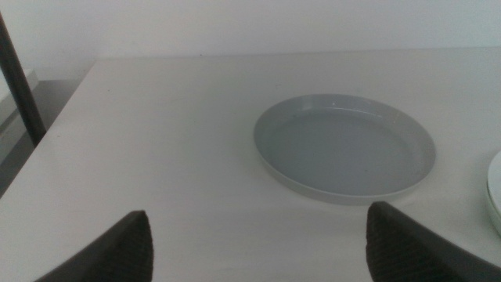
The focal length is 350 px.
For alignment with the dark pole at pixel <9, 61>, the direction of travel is left.
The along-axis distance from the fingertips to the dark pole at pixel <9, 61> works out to 27.0 cm.
